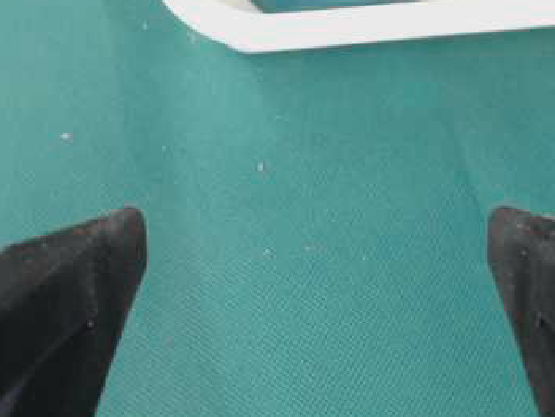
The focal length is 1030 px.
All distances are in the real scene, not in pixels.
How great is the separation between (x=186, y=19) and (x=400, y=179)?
0.083 metres

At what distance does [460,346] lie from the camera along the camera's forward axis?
0.969ft

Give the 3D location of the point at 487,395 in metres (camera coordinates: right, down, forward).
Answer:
(0.059, 0.053, 0.289)

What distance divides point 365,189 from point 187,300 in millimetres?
66

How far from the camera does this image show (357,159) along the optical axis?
32.0cm

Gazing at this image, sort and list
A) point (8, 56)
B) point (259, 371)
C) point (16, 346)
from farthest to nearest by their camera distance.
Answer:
point (8, 56)
point (259, 371)
point (16, 346)

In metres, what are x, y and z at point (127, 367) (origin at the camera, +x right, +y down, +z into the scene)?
(-0.040, 0.043, 0.281)

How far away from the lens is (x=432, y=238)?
1.018 feet

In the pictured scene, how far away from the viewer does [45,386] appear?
5.09 inches

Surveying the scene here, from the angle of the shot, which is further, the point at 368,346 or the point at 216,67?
the point at 216,67

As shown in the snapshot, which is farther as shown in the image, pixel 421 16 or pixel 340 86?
pixel 340 86

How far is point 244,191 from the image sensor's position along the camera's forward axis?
310 millimetres

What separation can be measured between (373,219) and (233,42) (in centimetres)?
6.9

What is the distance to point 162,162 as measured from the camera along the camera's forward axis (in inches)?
12.23

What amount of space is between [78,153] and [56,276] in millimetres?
194

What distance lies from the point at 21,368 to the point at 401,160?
0.730ft

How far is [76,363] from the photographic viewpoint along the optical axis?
13.3 cm

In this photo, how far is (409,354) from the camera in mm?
292

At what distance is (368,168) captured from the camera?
31.9 centimetres

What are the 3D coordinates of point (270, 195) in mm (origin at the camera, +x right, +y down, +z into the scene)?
(-2, -4, 310)

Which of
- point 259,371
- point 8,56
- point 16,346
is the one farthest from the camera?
point 8,56

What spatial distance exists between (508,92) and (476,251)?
0.201 ft
